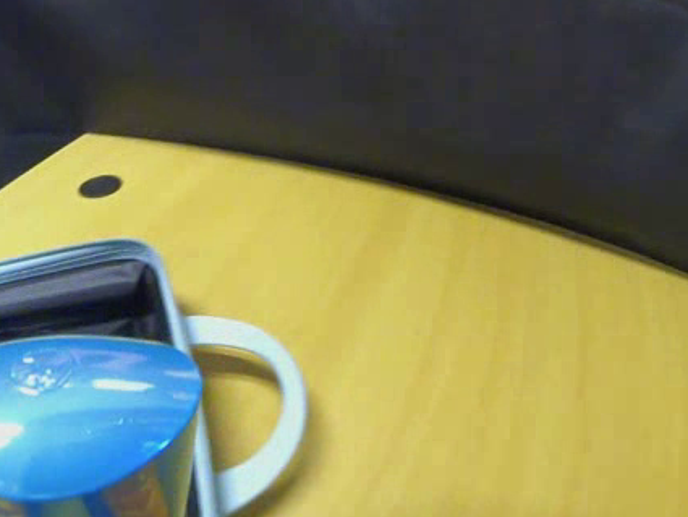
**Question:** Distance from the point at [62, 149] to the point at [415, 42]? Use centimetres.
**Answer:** 57.3 centimetres

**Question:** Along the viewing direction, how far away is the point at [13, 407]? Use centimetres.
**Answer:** 5.9 centimetres

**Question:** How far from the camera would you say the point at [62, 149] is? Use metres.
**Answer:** 0.723 metres

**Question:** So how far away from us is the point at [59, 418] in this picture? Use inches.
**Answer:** 2.4 inches

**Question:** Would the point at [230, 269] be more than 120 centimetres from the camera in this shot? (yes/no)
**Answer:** no

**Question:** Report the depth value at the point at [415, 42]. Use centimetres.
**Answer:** 49.7 centimetres

